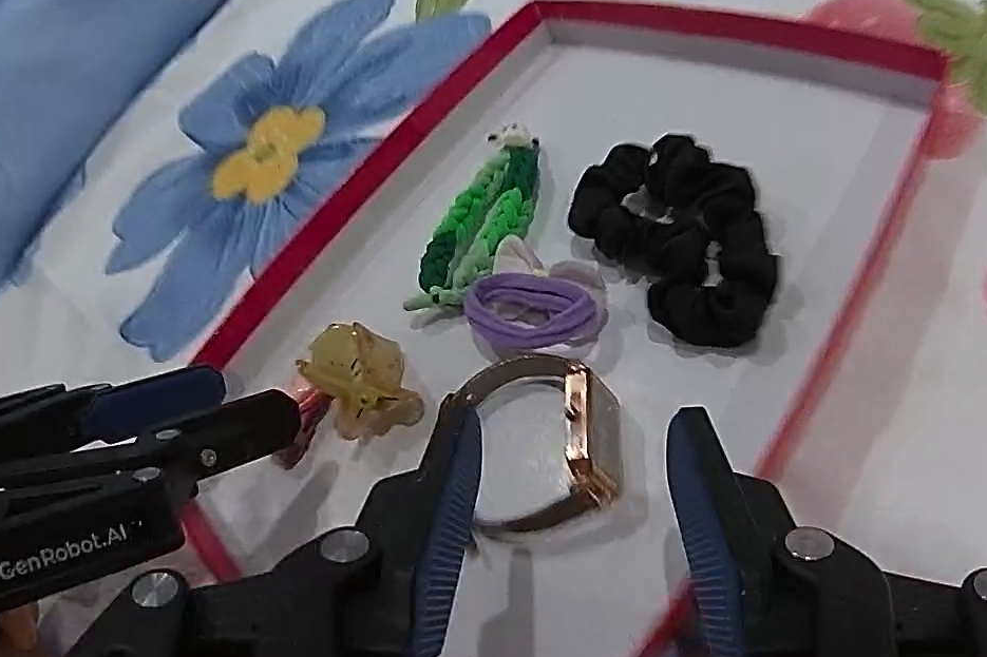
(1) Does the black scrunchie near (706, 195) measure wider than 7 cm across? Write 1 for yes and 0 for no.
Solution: 0
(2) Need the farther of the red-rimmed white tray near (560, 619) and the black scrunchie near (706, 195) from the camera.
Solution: the black scrunchie
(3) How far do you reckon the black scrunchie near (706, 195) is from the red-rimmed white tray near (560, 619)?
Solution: 5.5 in
